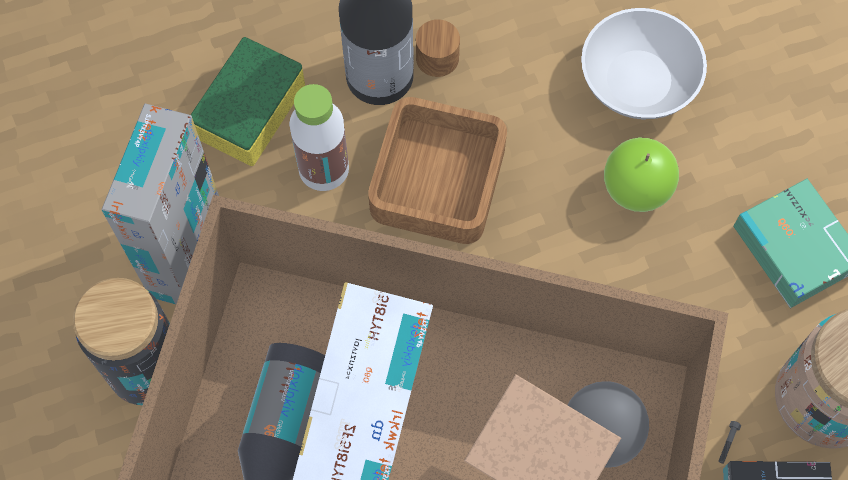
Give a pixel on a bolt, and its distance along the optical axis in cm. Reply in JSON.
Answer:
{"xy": [729, 440], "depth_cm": 108.6}

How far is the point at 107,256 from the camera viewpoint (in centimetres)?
115.3

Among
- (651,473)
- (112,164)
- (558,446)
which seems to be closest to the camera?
(558,446)

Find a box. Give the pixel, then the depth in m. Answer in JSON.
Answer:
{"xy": [796, 242], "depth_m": 1.128}

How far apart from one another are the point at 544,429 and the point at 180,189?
32.3 centimetres

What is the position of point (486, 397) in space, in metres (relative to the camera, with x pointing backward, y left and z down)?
(-1.103, -0.051, 0.128)

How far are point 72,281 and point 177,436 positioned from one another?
174 mm

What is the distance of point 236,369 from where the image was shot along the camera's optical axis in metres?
1.112

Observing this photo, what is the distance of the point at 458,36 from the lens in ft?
3.920

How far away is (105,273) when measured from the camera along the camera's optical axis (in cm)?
114.7

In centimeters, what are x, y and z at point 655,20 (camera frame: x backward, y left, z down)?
(-121.0, -20.7, -19.6)

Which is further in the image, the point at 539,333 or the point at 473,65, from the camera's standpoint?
the point at 473,65

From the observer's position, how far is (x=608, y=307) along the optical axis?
103.3cm

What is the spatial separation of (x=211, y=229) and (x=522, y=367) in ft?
0.916

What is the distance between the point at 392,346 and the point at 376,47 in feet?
0.877

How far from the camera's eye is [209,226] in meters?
1.033

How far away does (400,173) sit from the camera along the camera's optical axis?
1179 millimetres

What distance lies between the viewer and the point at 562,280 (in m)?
1.017

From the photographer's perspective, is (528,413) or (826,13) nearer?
(528,413)
